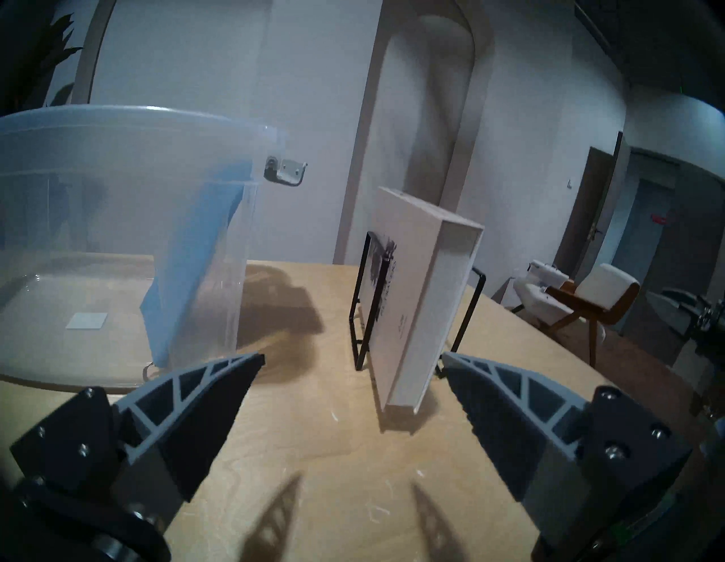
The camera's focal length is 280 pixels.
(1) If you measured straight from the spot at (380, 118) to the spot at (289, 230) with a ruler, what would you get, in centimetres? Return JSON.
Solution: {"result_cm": 84.3}
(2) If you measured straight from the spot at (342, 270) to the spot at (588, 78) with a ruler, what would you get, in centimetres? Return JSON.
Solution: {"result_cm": 338.8}
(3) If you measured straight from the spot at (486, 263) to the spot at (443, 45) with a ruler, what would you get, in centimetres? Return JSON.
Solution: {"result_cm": 152.0}
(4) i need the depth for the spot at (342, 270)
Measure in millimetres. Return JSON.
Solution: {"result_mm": 608}
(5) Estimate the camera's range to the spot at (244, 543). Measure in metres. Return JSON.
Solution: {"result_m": 0.138}
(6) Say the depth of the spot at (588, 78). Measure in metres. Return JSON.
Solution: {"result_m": 2.080}
